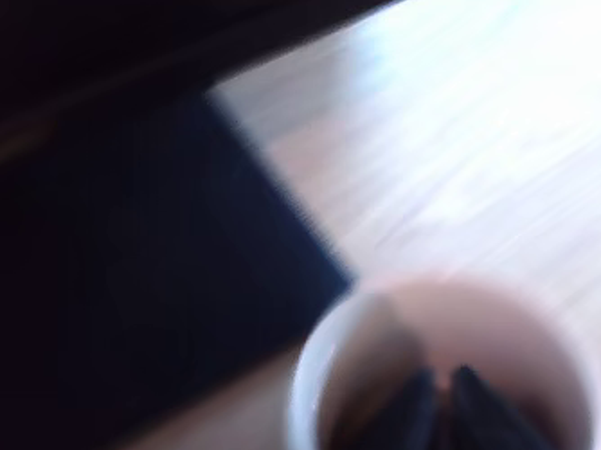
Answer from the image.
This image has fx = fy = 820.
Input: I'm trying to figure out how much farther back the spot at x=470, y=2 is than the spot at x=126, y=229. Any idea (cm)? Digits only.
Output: 7.7
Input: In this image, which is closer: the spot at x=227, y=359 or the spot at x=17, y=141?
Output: spot at x=17, y=141
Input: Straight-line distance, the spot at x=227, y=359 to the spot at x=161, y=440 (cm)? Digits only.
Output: 3.4
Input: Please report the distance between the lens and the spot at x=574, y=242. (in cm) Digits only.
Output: 32.3
